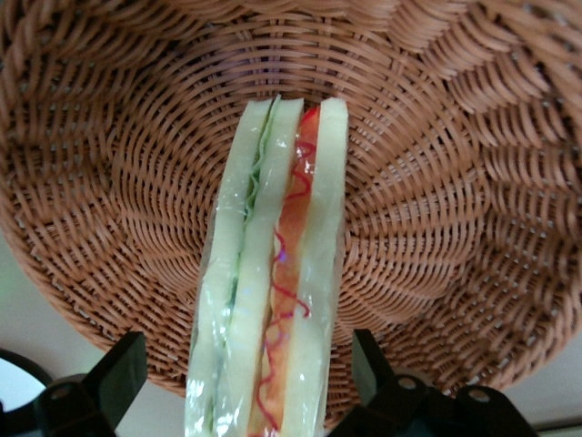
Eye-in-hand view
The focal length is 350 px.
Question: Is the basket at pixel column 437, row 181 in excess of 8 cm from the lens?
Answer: yes

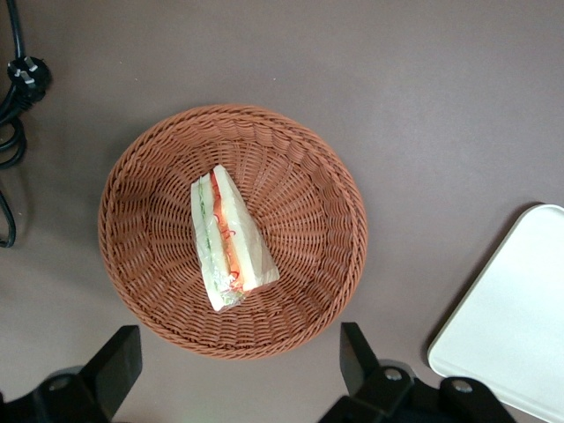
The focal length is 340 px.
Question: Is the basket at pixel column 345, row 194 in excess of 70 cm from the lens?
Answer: no

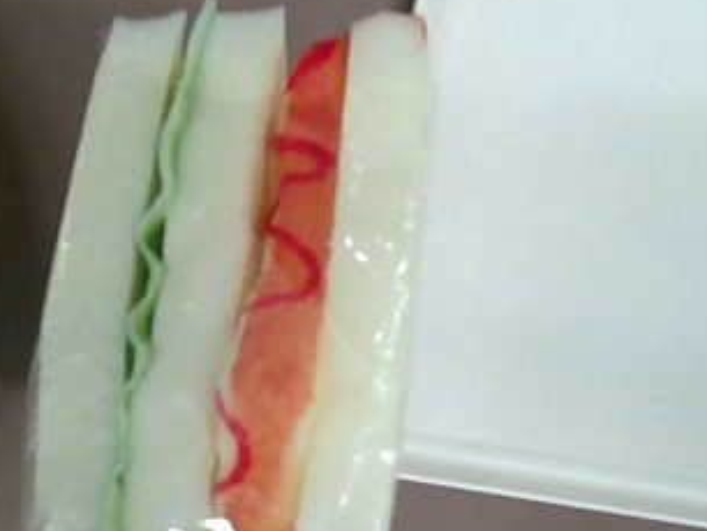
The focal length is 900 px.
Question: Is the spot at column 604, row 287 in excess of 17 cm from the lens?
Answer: yes

